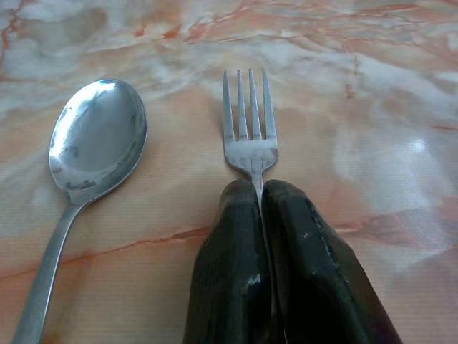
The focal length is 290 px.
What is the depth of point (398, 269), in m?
0.090
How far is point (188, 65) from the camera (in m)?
0.170
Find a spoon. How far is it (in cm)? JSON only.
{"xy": [99, 134], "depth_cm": 11.4}
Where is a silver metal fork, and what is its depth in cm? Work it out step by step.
Location: (252, 155)
Endpoints: (224, 139), (276, 137)
Size in pixels = √((276 − 224)² + (139 − 137)²) = 52 px
Physical size ≈ 2.3 cm
Depth = focal length × physical size / size in pixels = 290 × 2.3 / 52 = 12.8 cm
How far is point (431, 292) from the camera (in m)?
0.086
